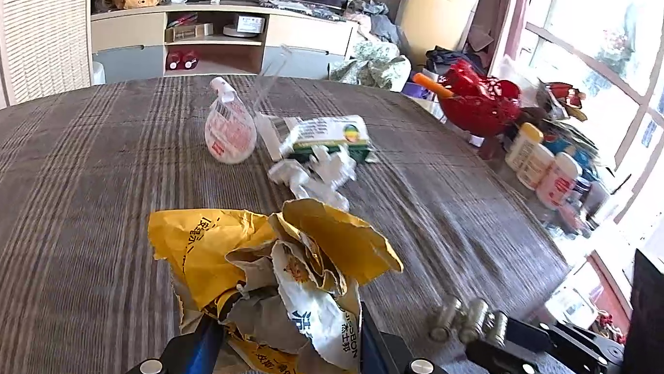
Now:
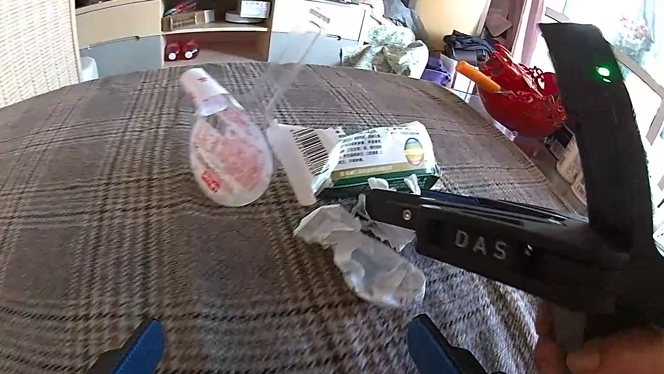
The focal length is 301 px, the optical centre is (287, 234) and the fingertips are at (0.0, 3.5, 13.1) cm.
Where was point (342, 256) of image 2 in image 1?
[294, 184]
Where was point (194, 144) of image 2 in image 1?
[208, 126]
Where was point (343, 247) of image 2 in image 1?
[295, 179]
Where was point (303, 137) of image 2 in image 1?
[276, 122]
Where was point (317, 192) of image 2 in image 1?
[284, 154]
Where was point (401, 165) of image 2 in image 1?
[341, 141]
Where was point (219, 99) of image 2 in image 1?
[230, 94]
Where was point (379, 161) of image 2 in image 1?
[325, 138]
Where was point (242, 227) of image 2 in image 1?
[237, 175]
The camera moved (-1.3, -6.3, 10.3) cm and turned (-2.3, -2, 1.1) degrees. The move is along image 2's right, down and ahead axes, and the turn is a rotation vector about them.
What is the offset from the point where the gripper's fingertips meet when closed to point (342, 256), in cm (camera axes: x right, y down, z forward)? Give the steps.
In image 1: (294, 184)
Lens distortion: small
Corrected for the turn = (294, 184) rotated by (2.3, 2, -1.1) degrees = (304, 171)
Parallax in y = 171 - 256 = -85 px
Pixels from centre = 171 - 234 = -63 px
Depth = (focal length * move down - pixels from centre * move ahead) / parallax = (301 * (-6.3) - (-63) * 10.3) / (-85) = (-1896.3 - (-648.9)) / (-85) = -1247.4 / (-85) = 14.7 cm
Right of the camera = (x - centre x) * depth / focal length = (342 - 287) * 14.7 / 301 = 2.7 cm
Down from the camera = (y - centre y) * depth / focal length = (256 - 234) * 14.7 / 301 = 1.1 cm
From the fingertips = (right, down, depth) - fingertips = (2.7, 1.1, 14.7) - (0.0, 3.5, 13.1) = (2.7, -2.4, 1.6) cm
Between the fingers? no
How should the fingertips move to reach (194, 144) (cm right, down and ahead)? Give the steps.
In image 1: (208, 126)
Lens distortion: too large to triangulate
Estimated depth: about 18.7 cm
Right of the camera: about -6.2 cm
Down from the camera: about -6.0 cm
From the fingertips = (right, down, depth) - fingertips = (-6.2, -6.0, 18.7) - (0.0, 3.5, 13.1) = (-6.2, -9.5, 5.6) cm
Between the fingers? no
